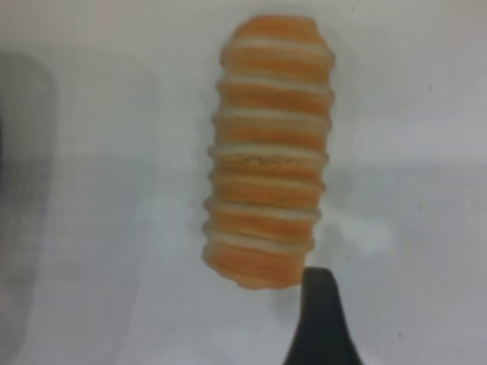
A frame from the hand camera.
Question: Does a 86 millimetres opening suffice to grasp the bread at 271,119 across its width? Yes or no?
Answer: Yes.

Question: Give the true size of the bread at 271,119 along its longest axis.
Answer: 142 millimetres.

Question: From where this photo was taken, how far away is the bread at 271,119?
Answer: 229 millimetres.

